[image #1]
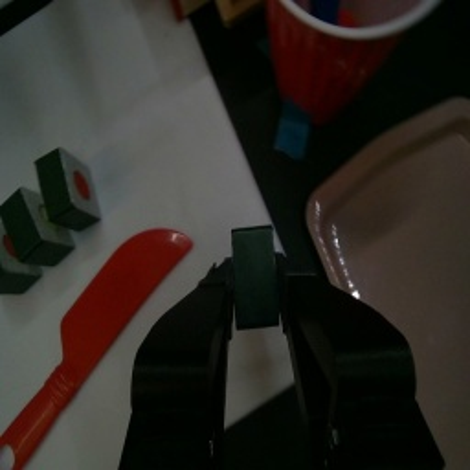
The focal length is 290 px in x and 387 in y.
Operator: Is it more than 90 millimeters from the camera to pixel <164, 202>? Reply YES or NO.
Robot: YES.
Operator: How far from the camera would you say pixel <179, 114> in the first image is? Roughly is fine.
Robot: About 237 millimeters.
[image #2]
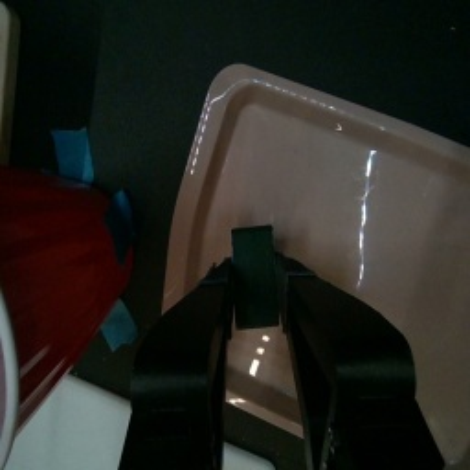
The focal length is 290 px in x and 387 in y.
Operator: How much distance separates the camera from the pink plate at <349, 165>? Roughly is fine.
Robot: About 162 millimeters.
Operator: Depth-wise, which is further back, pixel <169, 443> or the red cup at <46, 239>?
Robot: The red cup at <46, 239>.
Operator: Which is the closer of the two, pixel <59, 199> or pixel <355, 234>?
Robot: Pixel <59, 199>.
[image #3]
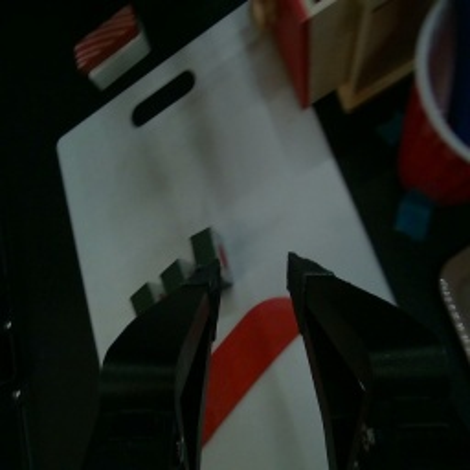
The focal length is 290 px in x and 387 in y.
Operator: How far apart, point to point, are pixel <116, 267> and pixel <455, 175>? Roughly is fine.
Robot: About 286 millimeters.
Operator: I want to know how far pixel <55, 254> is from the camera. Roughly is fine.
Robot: About 306 millimeters.
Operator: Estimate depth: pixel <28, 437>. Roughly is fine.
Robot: About 284 millimeters.
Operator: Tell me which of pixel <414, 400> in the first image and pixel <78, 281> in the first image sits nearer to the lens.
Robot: Pixel <414, 400> in the first image.
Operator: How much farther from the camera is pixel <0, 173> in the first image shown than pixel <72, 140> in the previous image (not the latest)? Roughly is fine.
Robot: 62 millimeters.
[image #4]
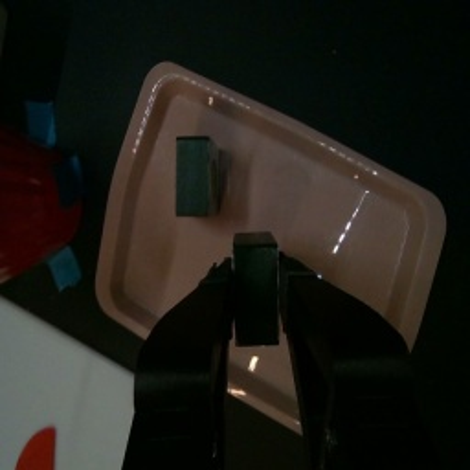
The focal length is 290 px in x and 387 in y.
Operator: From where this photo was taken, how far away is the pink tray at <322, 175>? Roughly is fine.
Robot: About 195 millimeters.
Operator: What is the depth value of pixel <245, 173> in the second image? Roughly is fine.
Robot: About 170 millimeters.
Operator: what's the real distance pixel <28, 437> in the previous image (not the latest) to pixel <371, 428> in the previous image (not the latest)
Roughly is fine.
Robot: About 342 millimeters.
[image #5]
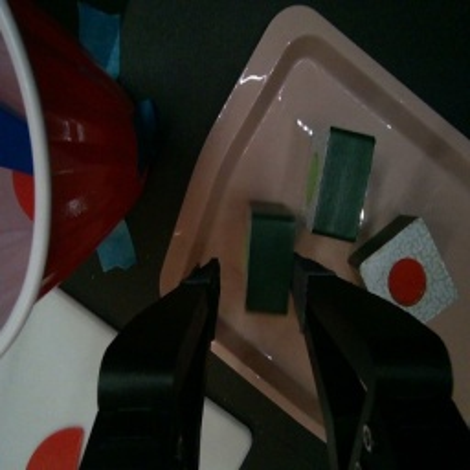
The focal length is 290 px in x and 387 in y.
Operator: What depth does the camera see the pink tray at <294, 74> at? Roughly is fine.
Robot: About 153 millimeters.
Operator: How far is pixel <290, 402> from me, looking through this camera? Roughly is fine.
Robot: About 172 millimeters.
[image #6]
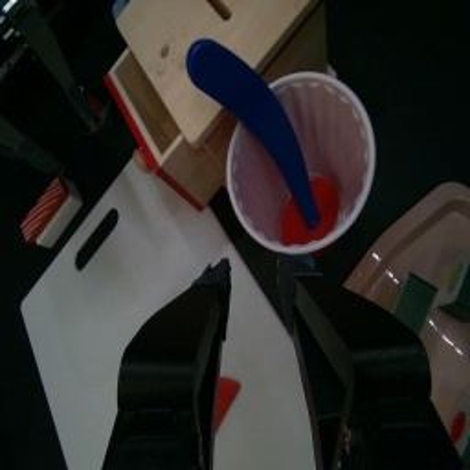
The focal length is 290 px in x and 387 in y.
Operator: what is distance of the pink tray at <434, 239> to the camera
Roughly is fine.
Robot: About 246 millimeters.
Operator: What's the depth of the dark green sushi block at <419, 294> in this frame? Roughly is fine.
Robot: About 207 millimeters.
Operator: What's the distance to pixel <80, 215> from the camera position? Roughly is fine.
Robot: About 383 millimeters.
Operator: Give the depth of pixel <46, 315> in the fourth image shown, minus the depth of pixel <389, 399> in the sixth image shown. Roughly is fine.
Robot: 165 millimeters.
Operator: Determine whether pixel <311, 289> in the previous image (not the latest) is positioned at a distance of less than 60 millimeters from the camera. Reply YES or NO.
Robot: NO.
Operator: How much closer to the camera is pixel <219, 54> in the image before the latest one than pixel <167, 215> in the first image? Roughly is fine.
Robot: 74 millimeters.
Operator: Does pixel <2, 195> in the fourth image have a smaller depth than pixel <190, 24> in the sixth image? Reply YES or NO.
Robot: YES.
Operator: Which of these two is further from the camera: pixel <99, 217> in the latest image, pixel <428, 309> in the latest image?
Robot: Pixel <99, 217> in the latest image.
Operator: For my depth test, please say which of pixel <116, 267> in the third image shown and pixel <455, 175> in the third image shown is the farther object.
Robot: Pixel <116, 267> in the third image shown.
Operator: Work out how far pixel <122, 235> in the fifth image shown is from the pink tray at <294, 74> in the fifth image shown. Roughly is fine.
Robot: About 122 millimeters.
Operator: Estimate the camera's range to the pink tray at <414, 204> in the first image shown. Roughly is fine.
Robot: About 217 millimeters.
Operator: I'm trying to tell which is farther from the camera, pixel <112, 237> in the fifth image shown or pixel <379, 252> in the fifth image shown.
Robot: Pixel <112, 237> in the fifth image shown.
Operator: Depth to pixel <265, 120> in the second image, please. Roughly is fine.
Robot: About 164 millimeters.
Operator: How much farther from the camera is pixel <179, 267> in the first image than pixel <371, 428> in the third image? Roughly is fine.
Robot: 153 millimeters.
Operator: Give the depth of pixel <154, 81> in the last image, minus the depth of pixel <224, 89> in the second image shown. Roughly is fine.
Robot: 81 millimeters.
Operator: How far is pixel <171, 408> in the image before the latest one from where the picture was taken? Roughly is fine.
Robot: About 70 millimeters.
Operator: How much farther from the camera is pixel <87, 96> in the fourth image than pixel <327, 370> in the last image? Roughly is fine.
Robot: 108 millimeters.
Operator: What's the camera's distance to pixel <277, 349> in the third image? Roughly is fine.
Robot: About 244 millimeters.
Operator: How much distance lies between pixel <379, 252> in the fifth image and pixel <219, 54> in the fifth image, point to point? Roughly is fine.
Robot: About 114 millimeters.
